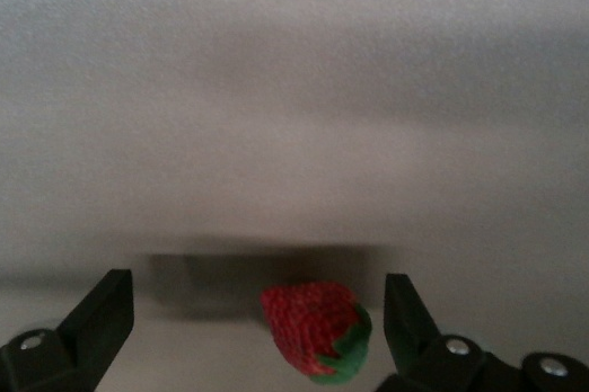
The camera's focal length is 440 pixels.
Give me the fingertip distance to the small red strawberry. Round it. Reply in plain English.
I estimate 4 centimeters.
